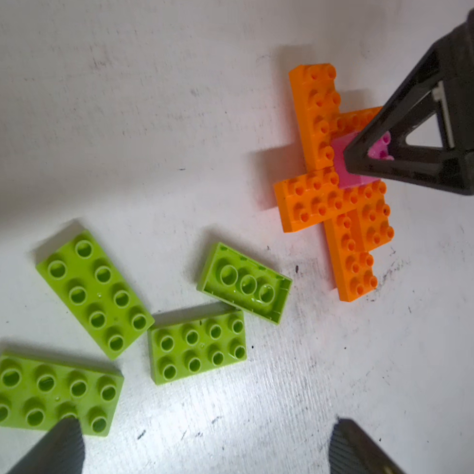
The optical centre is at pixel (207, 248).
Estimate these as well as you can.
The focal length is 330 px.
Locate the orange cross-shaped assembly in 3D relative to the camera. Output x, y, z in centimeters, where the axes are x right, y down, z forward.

(10.9, -2.7, 24.3)

